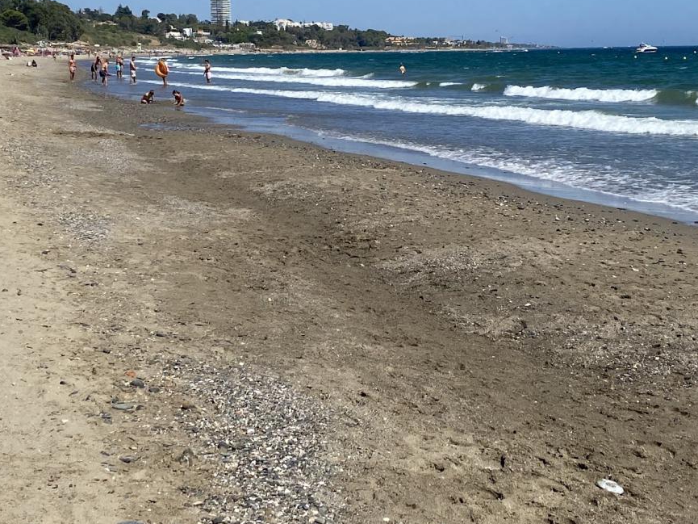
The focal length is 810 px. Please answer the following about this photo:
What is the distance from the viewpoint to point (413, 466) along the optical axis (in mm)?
4510

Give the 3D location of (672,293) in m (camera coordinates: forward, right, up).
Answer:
(7.39, 3.02, -0.29)

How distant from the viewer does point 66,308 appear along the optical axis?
22.0ft

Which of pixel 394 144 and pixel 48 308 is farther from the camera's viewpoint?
pixel 394 144

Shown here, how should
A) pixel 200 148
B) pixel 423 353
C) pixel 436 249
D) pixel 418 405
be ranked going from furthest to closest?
pixel 200 148
pixel 436 249
pixel 423 353
pixel 418 405

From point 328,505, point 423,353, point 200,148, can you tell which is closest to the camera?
point 328,505

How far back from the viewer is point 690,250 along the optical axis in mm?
8793

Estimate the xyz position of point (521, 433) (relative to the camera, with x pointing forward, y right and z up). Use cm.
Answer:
(496, 107, -107)

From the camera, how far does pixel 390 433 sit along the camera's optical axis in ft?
16.1

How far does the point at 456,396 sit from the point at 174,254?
4.26m

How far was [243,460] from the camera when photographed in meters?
4.45

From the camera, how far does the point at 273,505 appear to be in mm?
4024

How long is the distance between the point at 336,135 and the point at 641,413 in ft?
55.8

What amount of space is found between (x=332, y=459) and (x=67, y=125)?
19342mm

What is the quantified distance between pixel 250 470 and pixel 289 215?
696 centimetres

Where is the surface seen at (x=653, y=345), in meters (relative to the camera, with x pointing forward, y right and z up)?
(6.28, 2.41, -0.67)

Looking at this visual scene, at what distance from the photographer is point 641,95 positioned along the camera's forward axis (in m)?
34.8

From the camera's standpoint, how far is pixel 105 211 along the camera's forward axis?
10666 millimetres

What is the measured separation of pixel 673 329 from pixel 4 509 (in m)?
5.09

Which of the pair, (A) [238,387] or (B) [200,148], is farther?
(B) [200,148]

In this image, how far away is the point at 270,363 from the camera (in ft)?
19.4

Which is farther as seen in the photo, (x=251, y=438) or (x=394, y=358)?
(x=394, y=358)

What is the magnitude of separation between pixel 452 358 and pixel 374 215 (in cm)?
468
